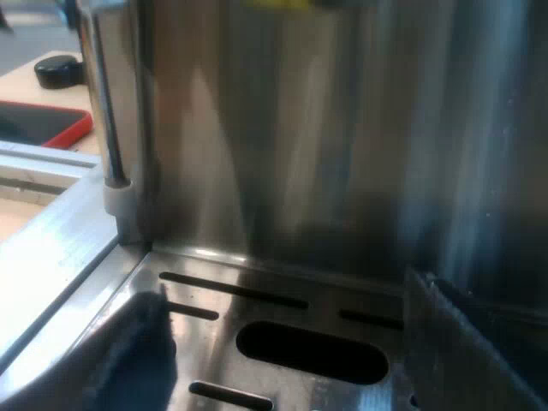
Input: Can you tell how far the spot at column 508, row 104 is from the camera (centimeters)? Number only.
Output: 17.3
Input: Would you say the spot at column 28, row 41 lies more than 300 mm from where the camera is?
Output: yes
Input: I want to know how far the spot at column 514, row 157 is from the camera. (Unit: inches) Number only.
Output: 7.1
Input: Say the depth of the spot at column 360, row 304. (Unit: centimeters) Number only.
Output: 21.4
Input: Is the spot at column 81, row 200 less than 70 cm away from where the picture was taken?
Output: yes
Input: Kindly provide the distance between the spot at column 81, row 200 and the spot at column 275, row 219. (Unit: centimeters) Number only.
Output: 12.9
